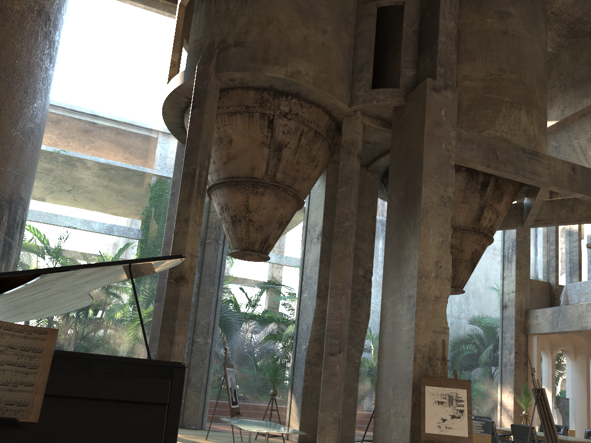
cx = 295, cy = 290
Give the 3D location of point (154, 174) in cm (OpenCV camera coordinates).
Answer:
(-1299, -1069, 4689)

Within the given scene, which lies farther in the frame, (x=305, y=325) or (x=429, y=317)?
(x=305, y=325)

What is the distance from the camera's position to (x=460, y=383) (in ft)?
23.8

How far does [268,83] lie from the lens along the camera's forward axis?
8.82 meters

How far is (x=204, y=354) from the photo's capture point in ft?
39.3

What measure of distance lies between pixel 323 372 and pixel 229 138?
4582 mm

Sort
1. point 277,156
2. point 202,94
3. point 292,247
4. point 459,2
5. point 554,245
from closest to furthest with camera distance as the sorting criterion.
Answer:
point 202,94 → point 277,156 → point 459,2 → point 554,245 → point 292,247

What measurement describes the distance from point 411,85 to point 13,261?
7292 millimetres

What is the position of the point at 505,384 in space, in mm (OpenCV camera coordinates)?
(6221, 2801, 15041)

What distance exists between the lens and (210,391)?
4122cm

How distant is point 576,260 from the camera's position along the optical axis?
1622 cm

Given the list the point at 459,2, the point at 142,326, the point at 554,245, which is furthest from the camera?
the point at 554,245

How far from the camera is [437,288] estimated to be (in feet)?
26.1

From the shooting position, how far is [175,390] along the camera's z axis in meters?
1.38

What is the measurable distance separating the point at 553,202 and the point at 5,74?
11.9 meters

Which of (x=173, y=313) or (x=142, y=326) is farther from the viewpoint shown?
(x=173, y=313)

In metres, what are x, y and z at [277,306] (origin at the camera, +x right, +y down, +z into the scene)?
(-1.92, 1.69, 53.69)

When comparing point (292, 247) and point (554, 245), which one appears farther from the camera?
point (292, 247)

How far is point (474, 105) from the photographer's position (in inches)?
406

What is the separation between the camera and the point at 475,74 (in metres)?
10.4

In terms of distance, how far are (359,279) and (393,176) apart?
9.98 ft

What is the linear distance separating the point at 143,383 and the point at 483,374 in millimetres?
56281

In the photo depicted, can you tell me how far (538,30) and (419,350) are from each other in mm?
8257
